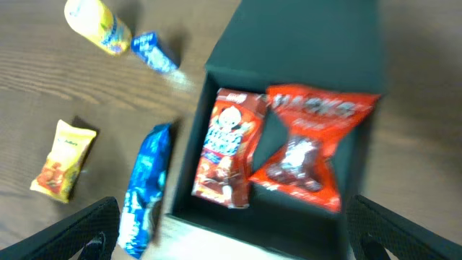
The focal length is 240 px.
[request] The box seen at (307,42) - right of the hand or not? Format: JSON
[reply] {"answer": true}
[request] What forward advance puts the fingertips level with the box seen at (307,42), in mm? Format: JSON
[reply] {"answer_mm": 263}
